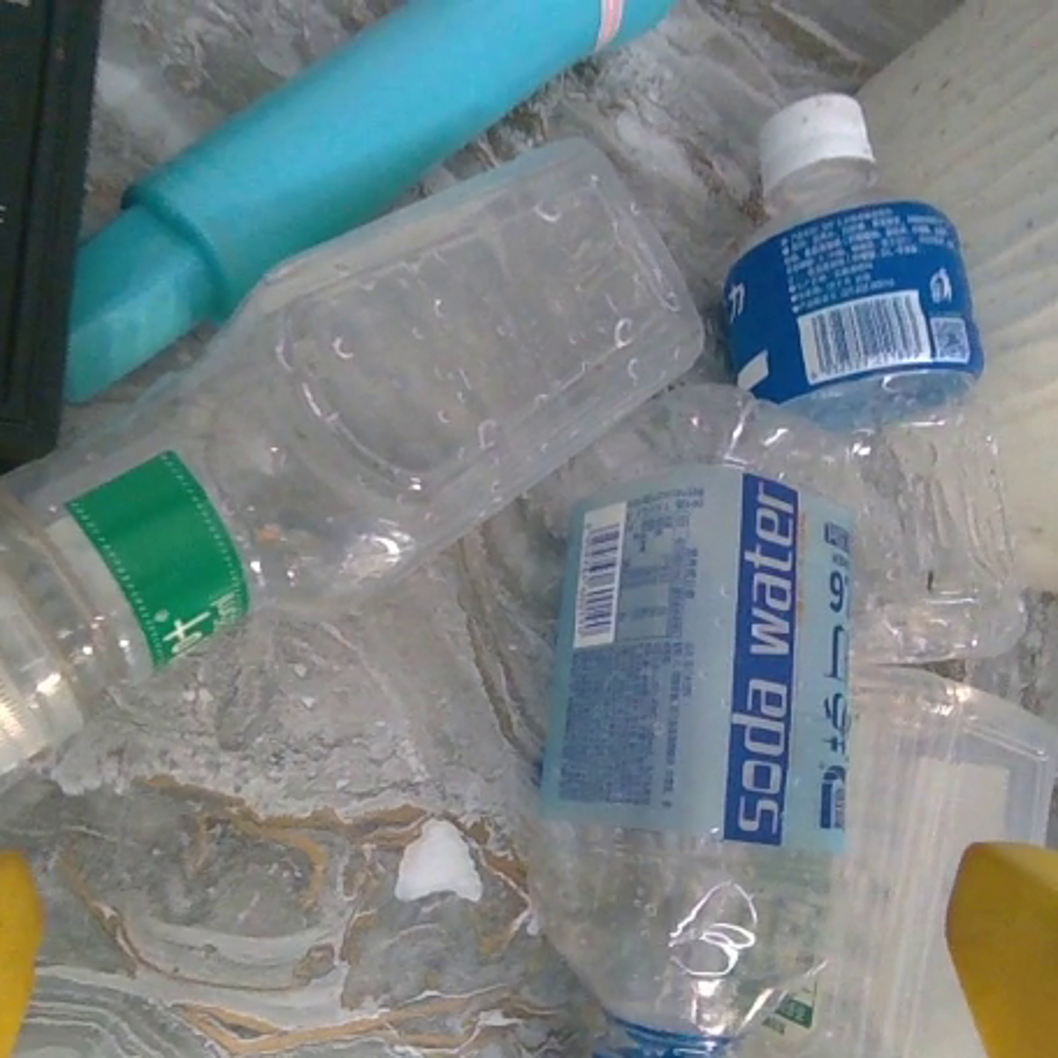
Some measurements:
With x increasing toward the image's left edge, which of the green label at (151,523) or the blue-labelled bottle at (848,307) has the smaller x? the blue-labelled bottle
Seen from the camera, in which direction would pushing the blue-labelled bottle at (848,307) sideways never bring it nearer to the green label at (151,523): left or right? right
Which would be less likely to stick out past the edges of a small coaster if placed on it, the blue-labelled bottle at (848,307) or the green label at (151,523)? the green label
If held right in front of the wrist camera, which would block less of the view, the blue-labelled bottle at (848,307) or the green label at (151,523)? the green label
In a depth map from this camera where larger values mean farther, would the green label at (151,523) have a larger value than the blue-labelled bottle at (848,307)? no
